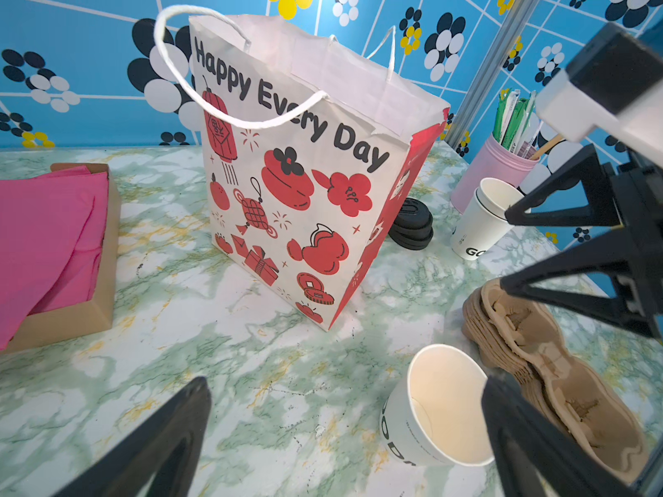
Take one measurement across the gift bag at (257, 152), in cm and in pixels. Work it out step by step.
Actual size ≈ 26.9 cm
Edge pixels: (212, 240), (318, 37)
Size in pixels = √((318 - 212)² + (240 - 37)²) = 229 px
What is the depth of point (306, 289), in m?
0.325
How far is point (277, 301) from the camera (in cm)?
37.6
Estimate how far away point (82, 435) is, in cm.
24.6
